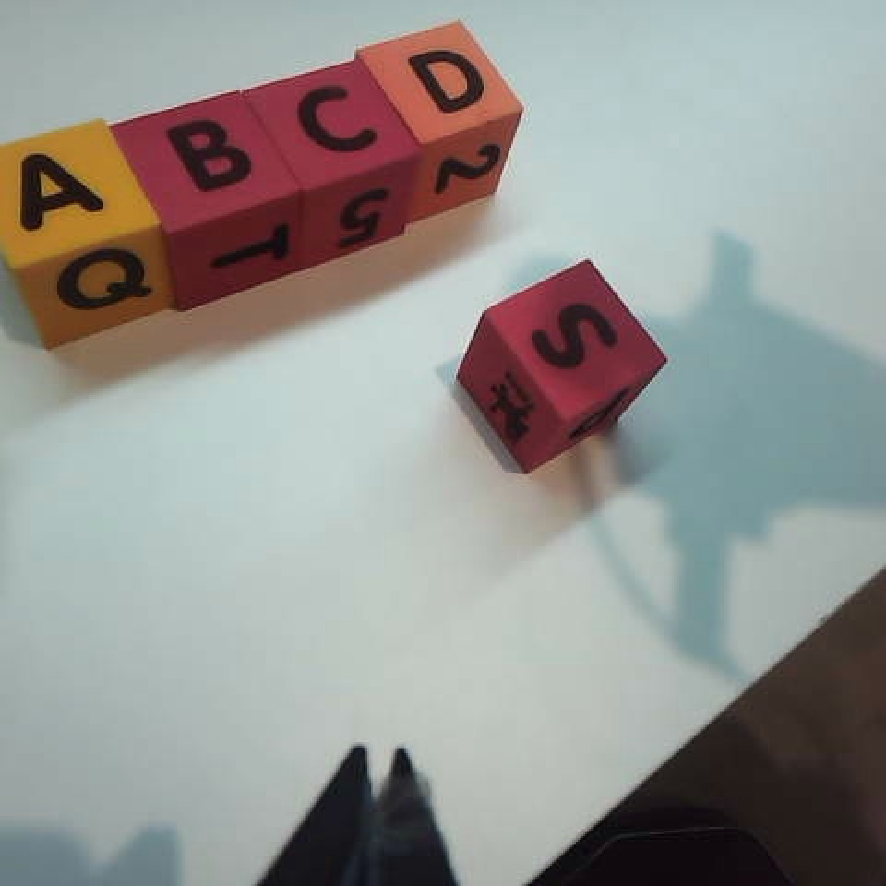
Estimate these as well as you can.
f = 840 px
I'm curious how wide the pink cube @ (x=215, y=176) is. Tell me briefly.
The pink cube @ (x=215, y=176) measures 5 centimeters across.
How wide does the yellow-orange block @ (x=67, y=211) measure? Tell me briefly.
The yellow-orange block @ (x=67, y=211) measures 5 centimeters across.
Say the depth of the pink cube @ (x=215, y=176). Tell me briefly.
The z-distance from the camera to the pink cube @ (x=215, y=176) is 30 centimeters.
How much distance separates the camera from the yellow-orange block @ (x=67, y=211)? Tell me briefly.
The distance between the lens and the yellow-orange block @ (x=67, y=211) is 28 centimeters.
